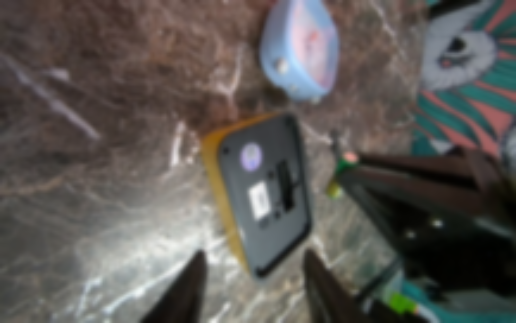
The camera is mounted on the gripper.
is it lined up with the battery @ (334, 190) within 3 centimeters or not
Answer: No
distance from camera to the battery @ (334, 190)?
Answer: About 16.7 centimeters
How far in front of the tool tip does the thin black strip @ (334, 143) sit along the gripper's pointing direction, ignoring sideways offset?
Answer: About 22.2 centimeters
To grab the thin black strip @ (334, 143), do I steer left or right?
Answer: Right
